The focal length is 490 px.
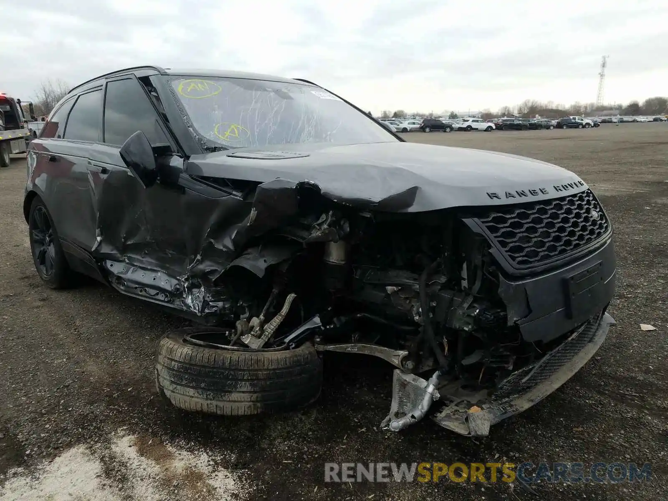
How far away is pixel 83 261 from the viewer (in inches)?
153

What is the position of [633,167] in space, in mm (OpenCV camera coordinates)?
(8079, -2246, 13227)

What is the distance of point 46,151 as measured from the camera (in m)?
4.35

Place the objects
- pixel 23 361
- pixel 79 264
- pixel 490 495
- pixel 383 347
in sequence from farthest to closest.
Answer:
pixel 79 264 > pixel 23 361 > pixel 383 347 > pixel 490 495

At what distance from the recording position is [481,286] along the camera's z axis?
216cm

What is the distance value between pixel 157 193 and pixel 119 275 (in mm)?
814

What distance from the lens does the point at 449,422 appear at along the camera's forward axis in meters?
2.17

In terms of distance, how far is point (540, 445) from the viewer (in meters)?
2.38

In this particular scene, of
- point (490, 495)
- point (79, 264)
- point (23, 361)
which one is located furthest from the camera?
point (79, 264)

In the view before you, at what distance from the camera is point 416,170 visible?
2.21 m

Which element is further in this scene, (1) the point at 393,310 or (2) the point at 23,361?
(2) the point at 23,361

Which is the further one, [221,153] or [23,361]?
[23,361]

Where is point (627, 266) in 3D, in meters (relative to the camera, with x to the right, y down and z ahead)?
(2.91, 0.16, 4.86)

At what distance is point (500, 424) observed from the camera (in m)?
2.56

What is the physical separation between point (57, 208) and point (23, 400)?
1.84 meters

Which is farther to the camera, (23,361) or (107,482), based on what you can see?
(23,361)

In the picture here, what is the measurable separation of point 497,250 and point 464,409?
745mm

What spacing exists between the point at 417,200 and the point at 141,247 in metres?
2.06

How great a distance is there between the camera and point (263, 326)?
267 centimetres

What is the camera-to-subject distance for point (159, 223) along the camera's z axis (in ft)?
10.0

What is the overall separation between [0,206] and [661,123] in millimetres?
75107

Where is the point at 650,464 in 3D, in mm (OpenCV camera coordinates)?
(1436, 969, 2225)

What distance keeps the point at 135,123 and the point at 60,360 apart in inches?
66.4
